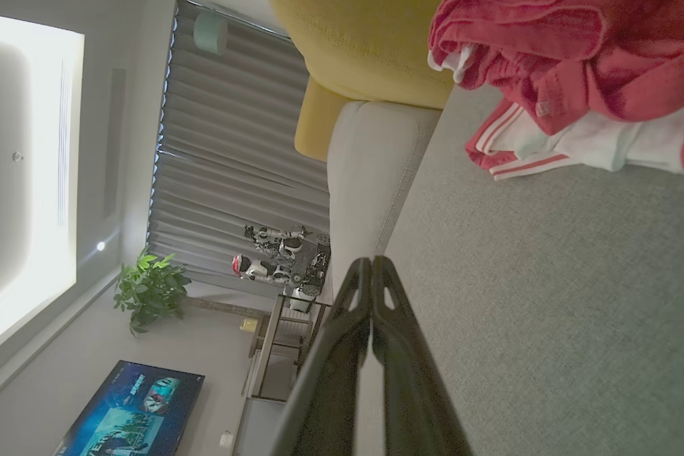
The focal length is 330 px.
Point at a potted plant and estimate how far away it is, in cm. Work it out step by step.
Pixel: (149, 293)
Opposite edges: (121, 310), (184, 269)
Span in pixels = √((184 − 121)² + (310 − 269)²) = 75 px
True span ≈ 75.2 cm
Distance = focal length × true span / span in pixels = 330 × 75.2 / 75 = 330.9 cm
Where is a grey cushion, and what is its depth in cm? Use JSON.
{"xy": [604, 284], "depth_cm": 15.2}
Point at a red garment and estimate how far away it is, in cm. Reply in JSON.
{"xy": [607, 42], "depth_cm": 12.7}
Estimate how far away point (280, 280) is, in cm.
395.2
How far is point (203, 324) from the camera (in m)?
3.550
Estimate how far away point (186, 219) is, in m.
3.958
